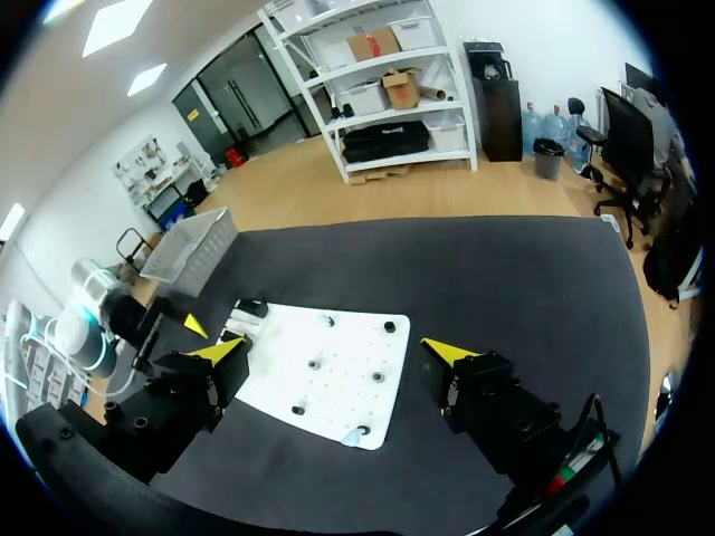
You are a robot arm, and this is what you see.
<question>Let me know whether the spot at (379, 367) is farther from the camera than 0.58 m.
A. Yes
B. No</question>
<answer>B</answer>
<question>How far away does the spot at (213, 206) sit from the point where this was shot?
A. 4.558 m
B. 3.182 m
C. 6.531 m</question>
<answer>B</answer>
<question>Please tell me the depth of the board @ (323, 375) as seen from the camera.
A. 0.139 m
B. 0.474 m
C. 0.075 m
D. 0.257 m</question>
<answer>D</answer>
